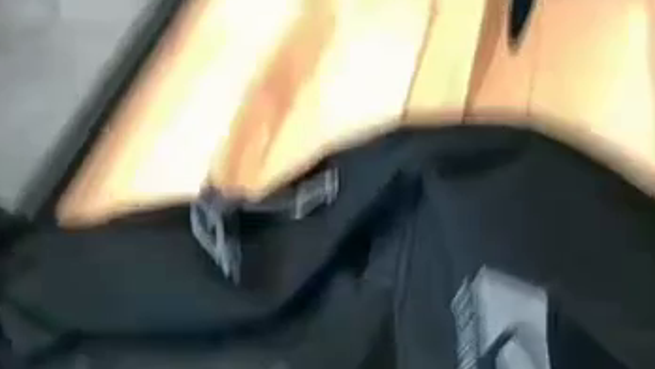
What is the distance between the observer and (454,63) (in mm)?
485

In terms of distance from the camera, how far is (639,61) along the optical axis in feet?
1.429

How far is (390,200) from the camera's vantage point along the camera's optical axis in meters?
0.298

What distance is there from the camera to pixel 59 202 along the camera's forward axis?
50.4cm

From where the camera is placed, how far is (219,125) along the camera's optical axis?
51.0 cm

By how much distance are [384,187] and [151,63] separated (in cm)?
35.9

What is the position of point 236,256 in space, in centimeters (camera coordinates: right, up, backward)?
(-4.8, -4.0, -34.1)

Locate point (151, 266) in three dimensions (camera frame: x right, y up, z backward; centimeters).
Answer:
(-9.6, -4.6, -35.2)

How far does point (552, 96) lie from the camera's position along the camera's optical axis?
1.430 feet

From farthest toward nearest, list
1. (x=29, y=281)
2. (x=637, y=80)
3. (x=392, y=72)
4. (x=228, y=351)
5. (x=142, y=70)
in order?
(x=142, y=70) > (x=392, y=72) > (x=637, y=80) > (x=29, y=281) > (x=228, y=351)

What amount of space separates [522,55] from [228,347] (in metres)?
0.315

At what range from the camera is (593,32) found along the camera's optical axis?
1.527ft

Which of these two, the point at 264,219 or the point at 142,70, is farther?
the point at 142,70

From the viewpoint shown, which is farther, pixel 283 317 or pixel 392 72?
pixel 392 72

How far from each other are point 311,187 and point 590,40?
269 millimetres

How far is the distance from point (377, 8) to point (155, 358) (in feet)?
1.191

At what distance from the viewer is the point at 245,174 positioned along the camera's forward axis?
0.469 meters

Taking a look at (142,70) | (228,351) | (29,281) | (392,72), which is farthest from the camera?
(142,70)

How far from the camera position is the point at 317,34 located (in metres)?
0.551

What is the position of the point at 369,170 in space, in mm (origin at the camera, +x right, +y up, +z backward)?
(23, 7, -315)

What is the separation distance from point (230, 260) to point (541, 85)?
0.264 meters

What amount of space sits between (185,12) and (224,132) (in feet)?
0.593
